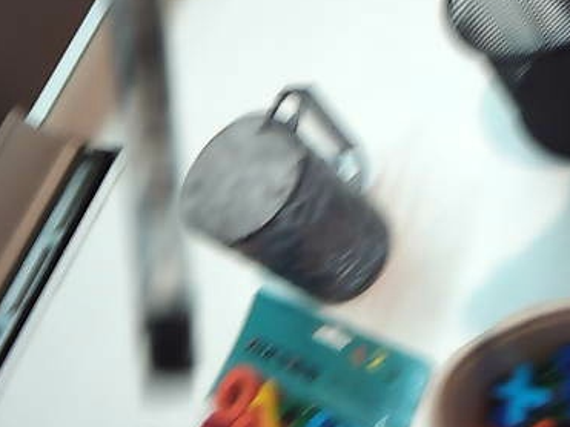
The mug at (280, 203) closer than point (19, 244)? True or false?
True
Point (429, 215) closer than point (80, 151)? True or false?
True
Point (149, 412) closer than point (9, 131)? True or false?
True
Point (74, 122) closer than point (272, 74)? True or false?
False
